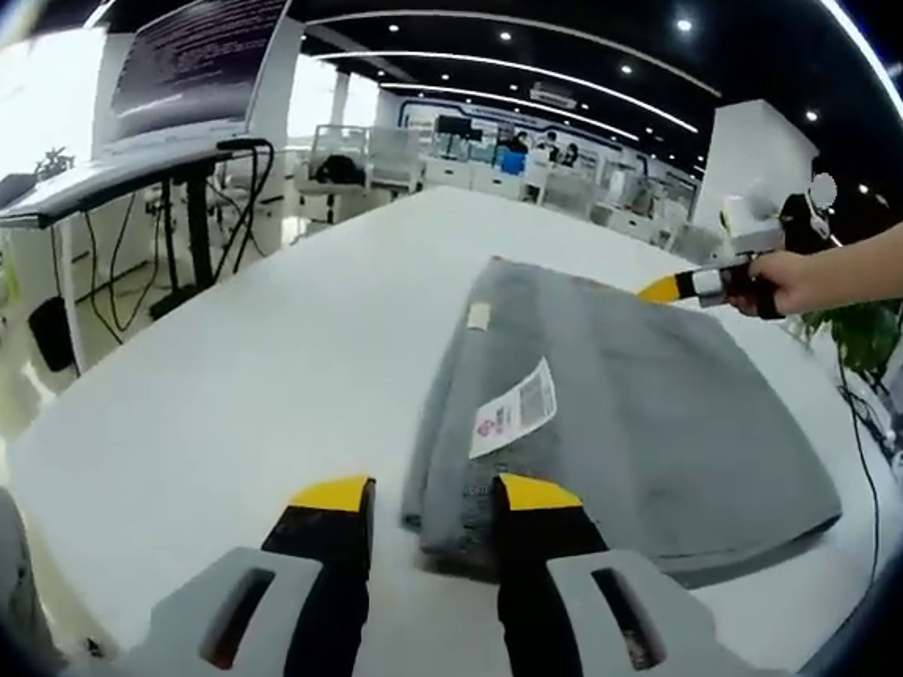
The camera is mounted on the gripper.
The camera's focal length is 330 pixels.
**Question:** How long is the white printed label in reality, in metres?
**Answer:** 0.047 m

**Question:** From this vantage point, how far off is the white printed label, in metres?
**Answer:** 0.146 m

**Question:** Which one is closer up, the grey towel or the white table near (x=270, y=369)?
**Answer:** The white table

